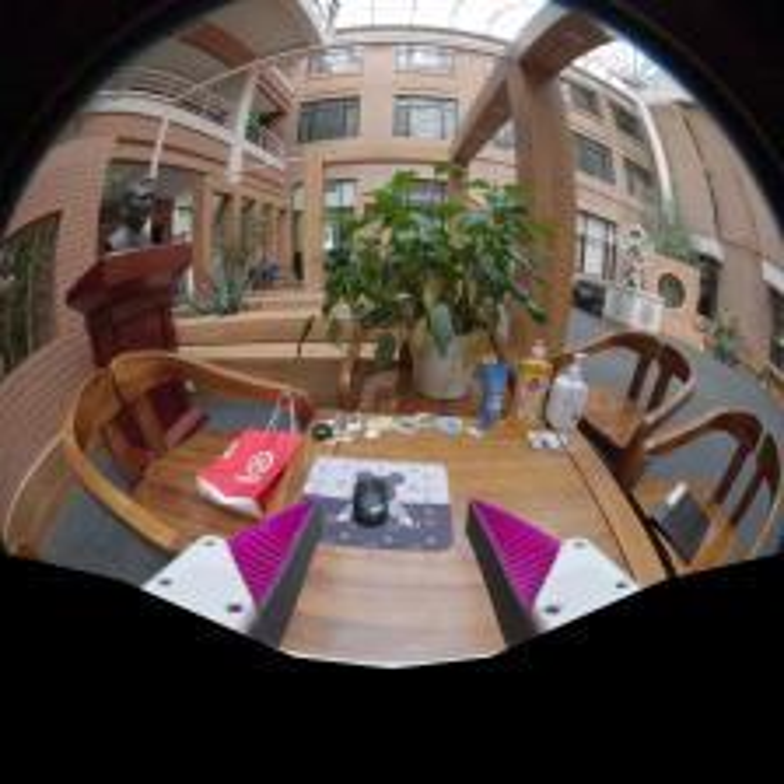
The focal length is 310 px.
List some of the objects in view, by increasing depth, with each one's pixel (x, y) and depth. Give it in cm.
- black computer mouse: [369, 495], 46.3 cm
- gray mouse pad: [421, 512], 47.3 cm
- orange bottle: [533, 376], 63.7 cm
- black computer mouse: [323, 432], 65.0 cm
- white pump bottle: [568, 397], 65.3 cm
- blue tube: [495, 376], 65.9 cm
- red paper bag: [250, 470], 73.7 cm
- wooden chair: [614, 421], 104.2 cm
- wooden chair: [365, 400], 118.8 cm

